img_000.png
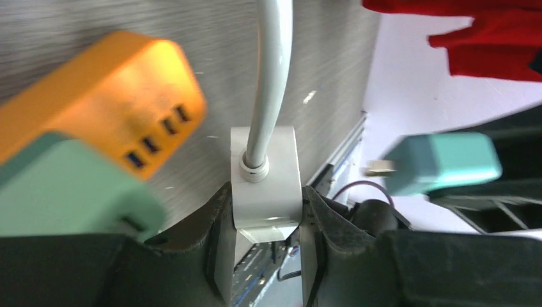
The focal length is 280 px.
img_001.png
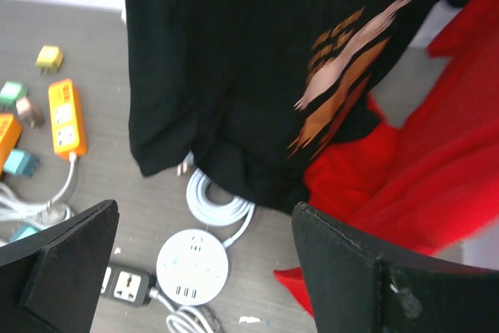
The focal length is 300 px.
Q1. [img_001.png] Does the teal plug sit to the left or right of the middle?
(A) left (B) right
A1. A

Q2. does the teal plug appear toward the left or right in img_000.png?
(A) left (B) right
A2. B

